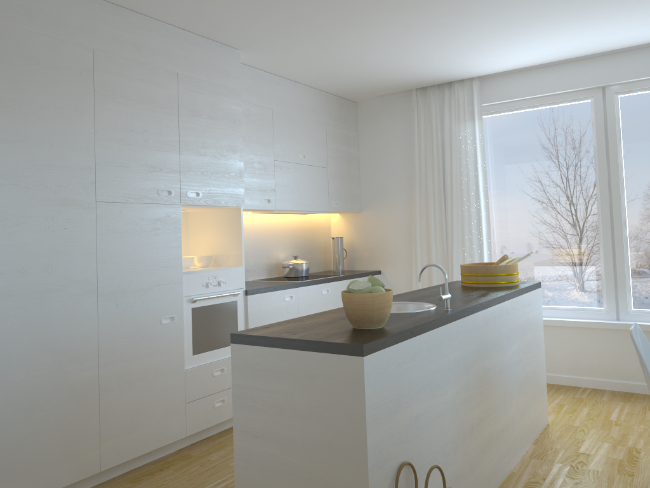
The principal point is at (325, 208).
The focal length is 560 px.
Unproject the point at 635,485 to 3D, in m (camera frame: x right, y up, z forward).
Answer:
(1.57, -1.40, 2.84)

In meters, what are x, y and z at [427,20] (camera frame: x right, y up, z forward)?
(0.67, 1.23, 3.69)

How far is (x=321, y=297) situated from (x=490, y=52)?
7.94 feet

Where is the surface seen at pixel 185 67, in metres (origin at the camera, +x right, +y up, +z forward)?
(-0.92, 0.92, 3.67)

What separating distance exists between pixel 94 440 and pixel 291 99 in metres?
3.09

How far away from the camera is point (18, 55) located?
9.10 feet

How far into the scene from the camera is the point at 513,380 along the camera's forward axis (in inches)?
126

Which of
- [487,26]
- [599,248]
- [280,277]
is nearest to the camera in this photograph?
[487,26]

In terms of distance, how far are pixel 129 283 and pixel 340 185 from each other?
107 inches

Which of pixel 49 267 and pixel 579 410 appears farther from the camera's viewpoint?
pixel 579 410

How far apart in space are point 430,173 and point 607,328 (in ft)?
6.52

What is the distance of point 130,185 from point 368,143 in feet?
9.97

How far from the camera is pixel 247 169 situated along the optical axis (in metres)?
4.42

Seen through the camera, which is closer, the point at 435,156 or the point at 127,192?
the point at 127,192

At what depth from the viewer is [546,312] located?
4848 mm

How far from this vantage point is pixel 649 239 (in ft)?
14.6

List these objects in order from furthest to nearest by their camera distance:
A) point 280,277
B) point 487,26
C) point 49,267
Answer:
point 280,277
point 487,26
point 49,267

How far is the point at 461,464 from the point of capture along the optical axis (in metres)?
2.49

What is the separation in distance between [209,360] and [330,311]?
137 centimetres

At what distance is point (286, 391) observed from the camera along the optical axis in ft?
6.67

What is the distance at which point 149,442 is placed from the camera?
328 centimetres

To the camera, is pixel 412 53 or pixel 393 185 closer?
pixel 412 53

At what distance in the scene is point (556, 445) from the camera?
134 inches
